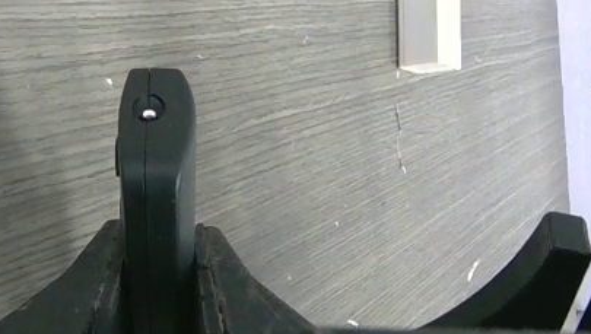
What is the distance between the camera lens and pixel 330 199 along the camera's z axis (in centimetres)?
30.0

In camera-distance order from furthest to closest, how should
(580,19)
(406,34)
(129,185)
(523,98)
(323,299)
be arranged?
(580,19) → (523,98) → (406,34) → (323,299) → (129,185)

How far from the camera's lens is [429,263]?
0.395m

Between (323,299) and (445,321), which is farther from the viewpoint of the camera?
(323,299)

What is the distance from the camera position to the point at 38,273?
0.166 m

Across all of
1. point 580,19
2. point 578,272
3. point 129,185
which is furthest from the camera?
point 580,19

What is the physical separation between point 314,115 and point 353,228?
0.062 m

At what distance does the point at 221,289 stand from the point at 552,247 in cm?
12.5

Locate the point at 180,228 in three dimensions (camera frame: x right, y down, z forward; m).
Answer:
(-0.019, 0.010, 0.103)

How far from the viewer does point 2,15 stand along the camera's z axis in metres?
0.157

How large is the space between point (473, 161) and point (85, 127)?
1.098 feet

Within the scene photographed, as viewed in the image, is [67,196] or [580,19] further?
[580,19]

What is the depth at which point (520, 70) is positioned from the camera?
559 mm

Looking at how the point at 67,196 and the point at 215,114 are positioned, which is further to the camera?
the point at 215,114

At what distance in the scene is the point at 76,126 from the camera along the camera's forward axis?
178 millimetres

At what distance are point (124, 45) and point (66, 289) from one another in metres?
0.115

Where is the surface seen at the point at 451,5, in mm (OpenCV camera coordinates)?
(82, -87, 362)

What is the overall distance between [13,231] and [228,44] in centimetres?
11.4

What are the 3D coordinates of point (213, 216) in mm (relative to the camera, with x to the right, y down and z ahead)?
(-30, 18, 229)

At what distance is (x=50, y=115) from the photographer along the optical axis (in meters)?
0.170

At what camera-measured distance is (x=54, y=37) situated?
0.172 m

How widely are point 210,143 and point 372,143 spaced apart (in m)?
0.128

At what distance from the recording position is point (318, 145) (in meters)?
0.293
